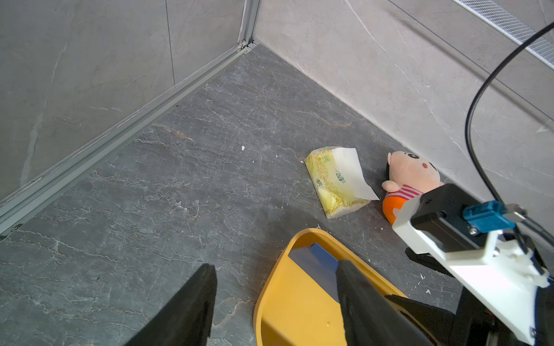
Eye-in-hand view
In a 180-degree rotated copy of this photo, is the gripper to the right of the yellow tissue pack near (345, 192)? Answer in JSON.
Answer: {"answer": "yes"}
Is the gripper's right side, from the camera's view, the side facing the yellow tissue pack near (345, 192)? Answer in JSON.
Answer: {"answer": "yes"}
